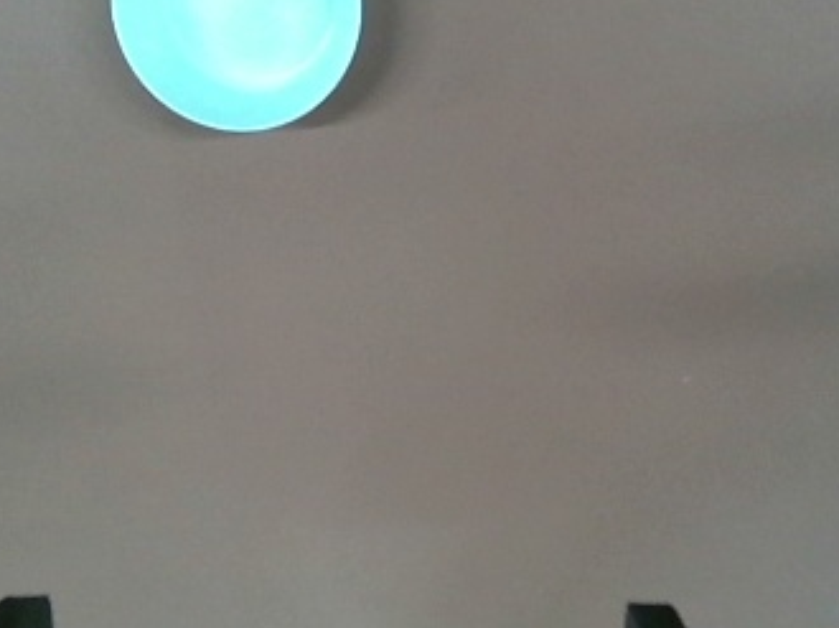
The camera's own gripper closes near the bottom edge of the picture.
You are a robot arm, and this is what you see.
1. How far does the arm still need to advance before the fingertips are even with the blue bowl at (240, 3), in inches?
About 14 inches.
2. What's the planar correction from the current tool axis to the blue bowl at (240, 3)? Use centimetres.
7 centimetres left / 15 centimetres up.
